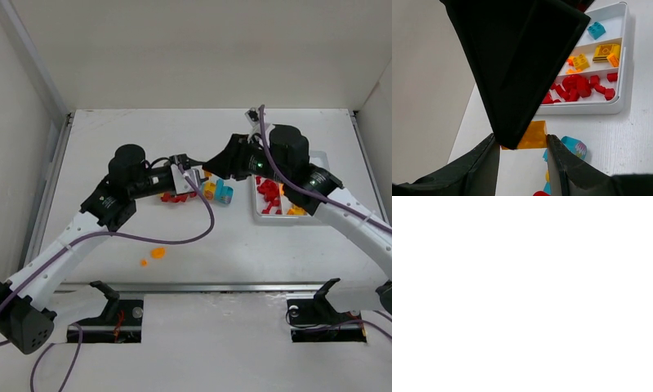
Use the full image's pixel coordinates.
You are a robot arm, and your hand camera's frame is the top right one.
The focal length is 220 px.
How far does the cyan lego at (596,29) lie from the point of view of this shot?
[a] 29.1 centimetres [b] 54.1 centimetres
b

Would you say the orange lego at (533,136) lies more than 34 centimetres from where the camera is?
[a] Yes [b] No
b

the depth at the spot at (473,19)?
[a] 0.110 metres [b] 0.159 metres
a

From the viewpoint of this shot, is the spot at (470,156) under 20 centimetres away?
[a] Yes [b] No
a

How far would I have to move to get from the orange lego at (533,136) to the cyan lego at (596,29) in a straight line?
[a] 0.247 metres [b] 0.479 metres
b

